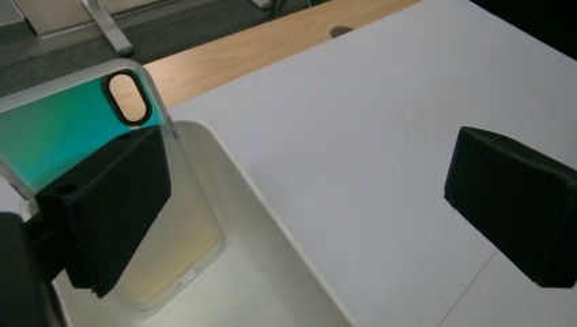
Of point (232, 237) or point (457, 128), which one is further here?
point (457, 128)

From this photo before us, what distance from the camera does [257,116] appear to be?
1.022ft

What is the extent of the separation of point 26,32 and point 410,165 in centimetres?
166.6

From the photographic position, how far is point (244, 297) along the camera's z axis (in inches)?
8.28

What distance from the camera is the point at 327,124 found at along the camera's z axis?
317 millimetres

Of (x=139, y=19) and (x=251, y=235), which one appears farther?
(x=139, y=19)

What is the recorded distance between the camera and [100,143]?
0.149 meters

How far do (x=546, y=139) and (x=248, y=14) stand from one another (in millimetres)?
1566

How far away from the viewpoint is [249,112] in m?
0.313

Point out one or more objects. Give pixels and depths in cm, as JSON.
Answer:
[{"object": "white bin", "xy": [272, 239], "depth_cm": 16.2}, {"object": "teal phone case", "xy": [61, 134], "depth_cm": 13.4}]

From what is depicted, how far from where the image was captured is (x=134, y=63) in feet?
0.467

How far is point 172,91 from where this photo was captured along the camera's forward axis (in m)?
0.341

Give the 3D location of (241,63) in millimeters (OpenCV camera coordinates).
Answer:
(-61, -131, 385)

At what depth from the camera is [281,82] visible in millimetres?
345

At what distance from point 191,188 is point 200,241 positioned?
4.9 cm

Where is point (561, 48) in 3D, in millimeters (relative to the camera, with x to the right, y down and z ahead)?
(520, -220, 560)

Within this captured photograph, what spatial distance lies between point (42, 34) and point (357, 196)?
1.639m

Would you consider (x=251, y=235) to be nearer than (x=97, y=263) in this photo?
No
